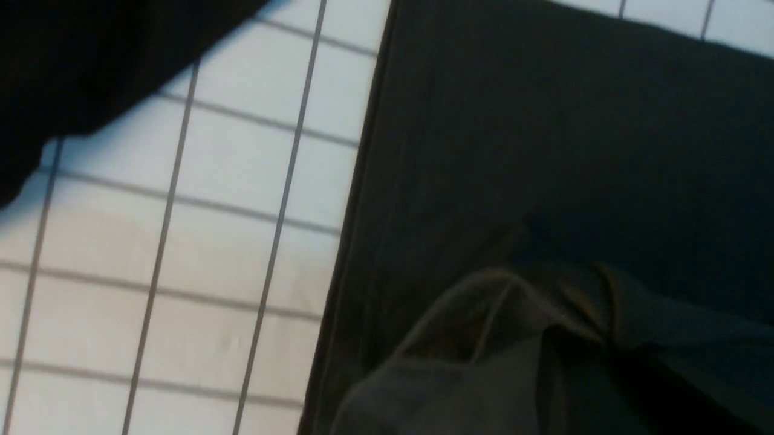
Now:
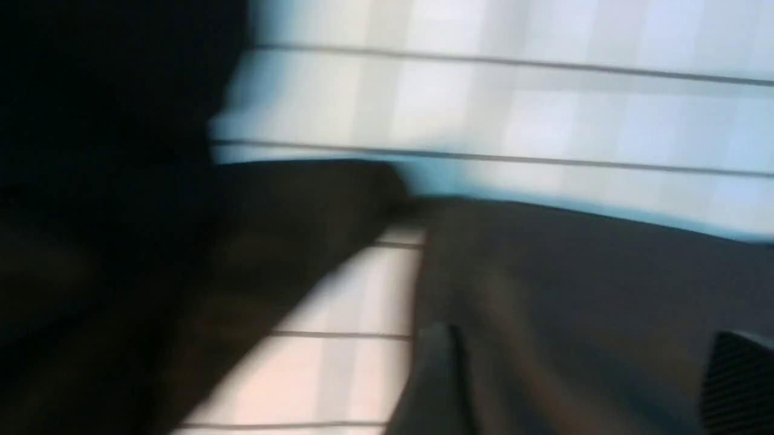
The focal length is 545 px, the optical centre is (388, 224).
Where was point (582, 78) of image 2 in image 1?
out of view
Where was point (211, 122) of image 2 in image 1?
out of view
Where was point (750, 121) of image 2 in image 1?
out of view
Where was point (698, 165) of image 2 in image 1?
out of view
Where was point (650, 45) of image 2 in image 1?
out of view
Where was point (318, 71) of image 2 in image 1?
out of view
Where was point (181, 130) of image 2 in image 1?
out of view
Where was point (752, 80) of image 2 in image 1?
out of view
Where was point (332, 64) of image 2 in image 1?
out of view
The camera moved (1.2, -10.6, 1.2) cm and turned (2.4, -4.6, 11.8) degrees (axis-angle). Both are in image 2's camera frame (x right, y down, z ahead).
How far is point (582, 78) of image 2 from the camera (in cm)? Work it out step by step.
Same point in image 1: out of view, so can't triangulate
Depth by eye ≈ 23.0 cm
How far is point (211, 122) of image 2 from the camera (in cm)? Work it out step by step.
Same point in image 1: out of view, so can't triangulate
Depth by eye ≈ 21.4 cm
